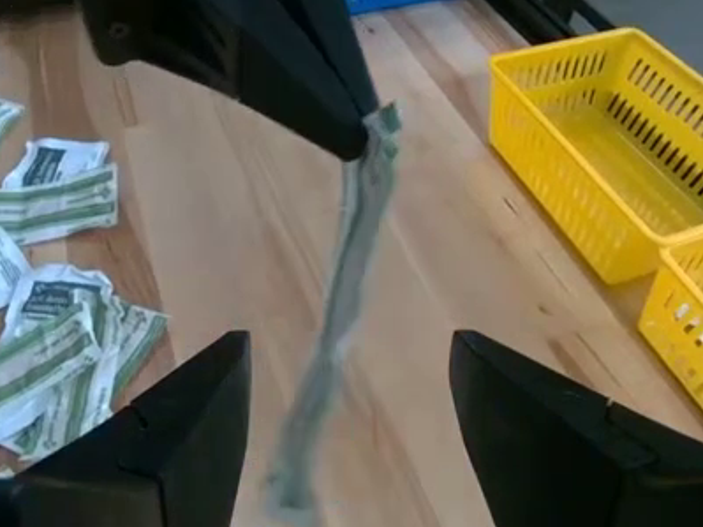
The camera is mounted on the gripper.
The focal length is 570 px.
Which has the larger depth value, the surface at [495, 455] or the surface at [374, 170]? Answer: It's the surface at [374, 170].
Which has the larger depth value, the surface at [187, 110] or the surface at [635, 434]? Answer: It's the surface at [187, 110].
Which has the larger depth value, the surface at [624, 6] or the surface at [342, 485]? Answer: It's the surface at [624, 6].
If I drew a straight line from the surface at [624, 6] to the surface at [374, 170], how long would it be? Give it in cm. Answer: The distance is about 239.2cm.
